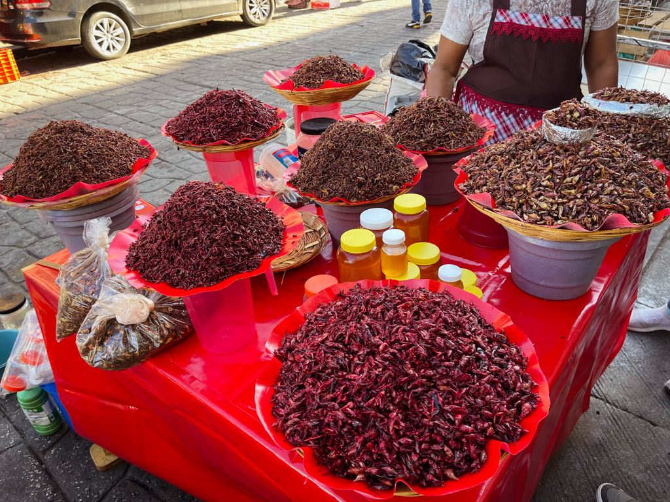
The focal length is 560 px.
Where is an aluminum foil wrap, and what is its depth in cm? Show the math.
Location: (564, 133)
Endpoints: (542, 129), (592, 137)
Apparent size = sqrt((592 - 542)^2 + (137 - 129)^2) = 51 px
Actual size ≈ 10.2 cm
Distance = focal length * actual size / apparent size = 560 * 10.2 / 51 = 112.0 cm
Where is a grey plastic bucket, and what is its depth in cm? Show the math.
Location: (555, 266)
Endpoints: (510, 264), (599, 266)
Apparent size = sqrt((599 - 510)^2 + (266 - 264)^2) = 89 px
Actual size ≈ 18.3 cm
Distance = focal length * actual size / apparent size = 560 * 18.3 / 89 = 115.1 cm
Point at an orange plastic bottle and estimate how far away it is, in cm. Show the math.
Location: (358, 256)
Endpoints: (354, 228), (362, 278)
Apparent size = sqrt((362 - 354)^2 + (278 - 228)^2) = 51 px
Actual size ≈ 10.3 cm
Distance = focal length * actual size / apparent size = 560 * 10.3 / 51 = 113.1 cm
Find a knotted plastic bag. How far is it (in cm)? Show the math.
Location: (82, 278)
Endpoints: (59, 339), (104, 217)
Apparent size = sqrt((104 - 59)^2 + (339 - 217)^2) = 130 px
Actual size ≈ 28.1 cm
Distance = focal length * actual size / apparent size = 560 * 28.1 / 130 = 121.0 cm
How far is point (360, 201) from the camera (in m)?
1.231
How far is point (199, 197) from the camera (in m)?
1.034
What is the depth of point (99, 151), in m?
1.412
